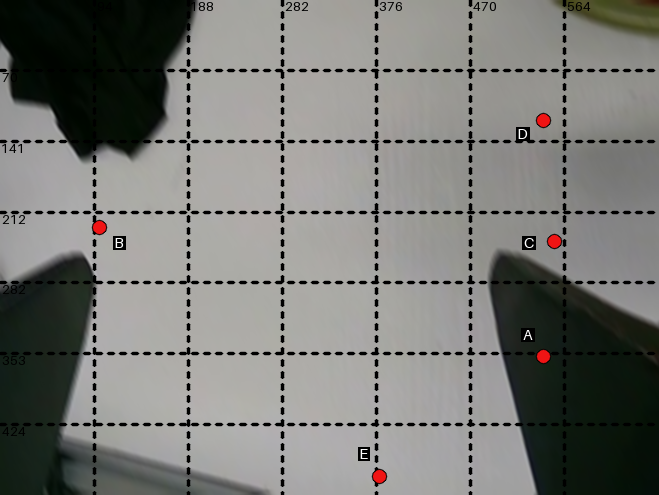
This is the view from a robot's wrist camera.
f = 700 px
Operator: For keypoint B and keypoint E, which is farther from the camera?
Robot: keypoint B
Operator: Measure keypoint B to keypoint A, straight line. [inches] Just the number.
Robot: 19.7
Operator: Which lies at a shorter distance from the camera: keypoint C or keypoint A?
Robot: keypoint A
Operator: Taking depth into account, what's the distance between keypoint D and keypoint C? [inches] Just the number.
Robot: 2.7
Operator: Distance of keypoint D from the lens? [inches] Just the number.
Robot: 15.3
